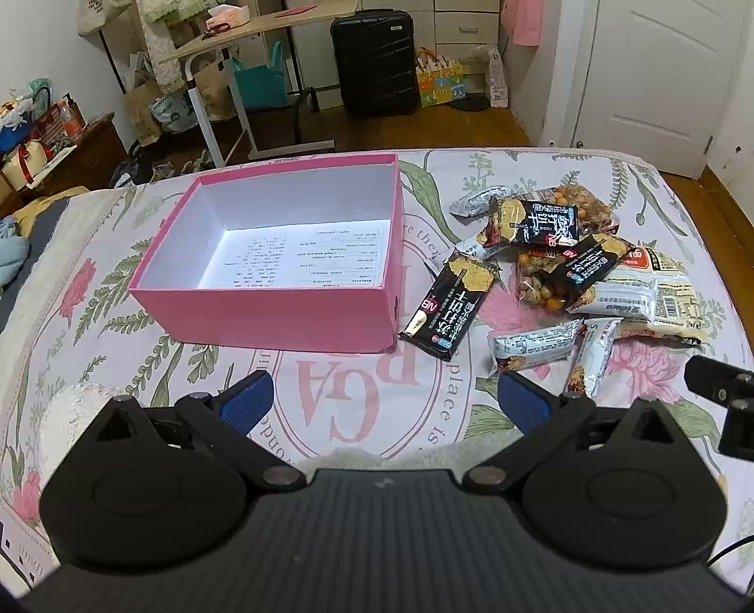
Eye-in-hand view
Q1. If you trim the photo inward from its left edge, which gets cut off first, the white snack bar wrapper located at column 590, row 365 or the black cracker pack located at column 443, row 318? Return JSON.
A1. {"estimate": "the black cracker pack"}

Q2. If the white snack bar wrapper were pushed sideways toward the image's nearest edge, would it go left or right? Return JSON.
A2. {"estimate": "right"}

